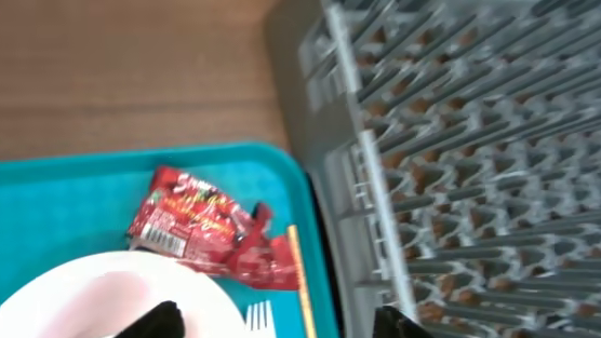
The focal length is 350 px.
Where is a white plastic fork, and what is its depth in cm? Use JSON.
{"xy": [262, 328], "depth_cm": 28.3}
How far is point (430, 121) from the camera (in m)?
0.368
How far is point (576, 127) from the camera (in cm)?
41.4
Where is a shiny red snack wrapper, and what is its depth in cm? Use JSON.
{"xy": [211, 230], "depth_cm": 27.3}
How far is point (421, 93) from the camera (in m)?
0.364
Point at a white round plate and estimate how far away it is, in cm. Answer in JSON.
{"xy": [94, 313], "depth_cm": 24.8}
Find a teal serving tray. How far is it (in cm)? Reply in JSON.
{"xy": [40, 184], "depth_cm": 25.6}
